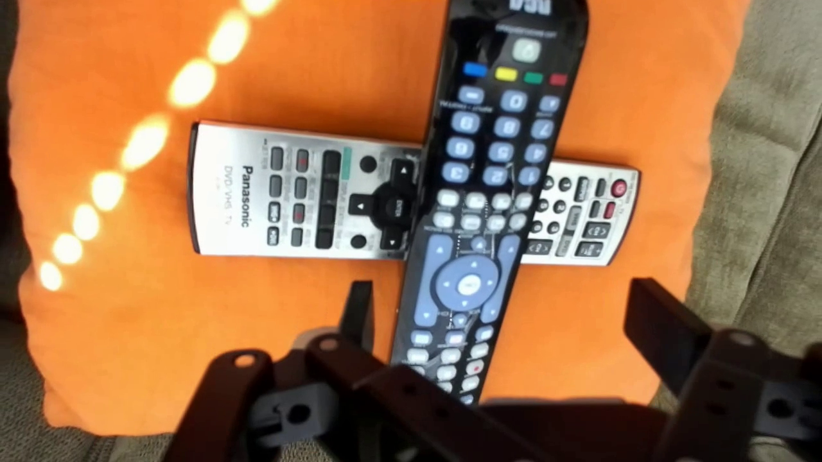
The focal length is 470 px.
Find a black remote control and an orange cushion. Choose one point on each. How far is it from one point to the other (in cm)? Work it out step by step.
Black remote control: pixel (515, 39), depth ≈ 13.9 cm
Orange cushion: pixel (144, 308), depth ≈ 20.0 cm
Offset in the image plane ≈ 17.0 cm
Depth offset = 20.0 - 13.9 = 6.1 cm
Distance = sqrt(offset in the image plane^2 + depth offset^2) = sqrt(17.0^2 + 6.1^2) = 18.1 cm
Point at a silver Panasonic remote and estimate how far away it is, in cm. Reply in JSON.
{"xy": [266, 212], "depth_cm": 17.5}
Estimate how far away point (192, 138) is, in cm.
16.4
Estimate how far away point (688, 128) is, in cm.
23.3
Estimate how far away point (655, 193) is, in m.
0.236
